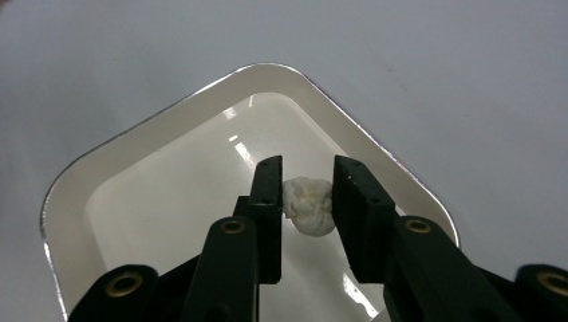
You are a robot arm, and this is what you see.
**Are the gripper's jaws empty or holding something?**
Holding something

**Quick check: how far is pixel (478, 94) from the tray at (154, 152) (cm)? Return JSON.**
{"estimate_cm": 19.4}

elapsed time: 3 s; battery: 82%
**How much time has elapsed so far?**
3 s

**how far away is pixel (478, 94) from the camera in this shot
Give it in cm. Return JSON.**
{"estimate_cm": 17.3}

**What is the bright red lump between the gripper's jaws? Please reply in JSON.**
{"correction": "The lump is not red, it is whitish", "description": "a small, crumpled-looking white lump"}

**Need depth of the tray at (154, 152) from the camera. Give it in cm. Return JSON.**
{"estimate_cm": 16.7}

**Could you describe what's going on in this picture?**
A black two-jawed gripper is holding a small, whitish, crumpled-looking lump. Below it is a shallow cream tray with rounded corners and a thin dark, shiny rim, resting on a plain grey surface.

